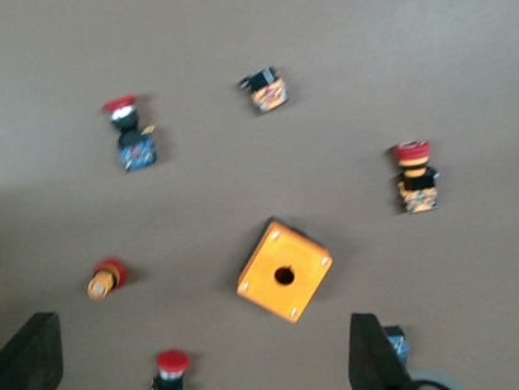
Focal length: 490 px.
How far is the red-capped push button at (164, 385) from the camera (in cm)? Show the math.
Actual span ≈ 3.7 cm
Endpoints: (152, 384), (184, 389)
Apparent span = sqrt((184 - 152)^2 + (389 - 384)^2) = 32 px
Distance = focal length * actual span / apparent span = 490 * 3.7 / 32 = 56.7 cm
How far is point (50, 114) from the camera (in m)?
0.558
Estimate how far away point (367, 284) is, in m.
0.576
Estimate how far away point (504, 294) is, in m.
0.575
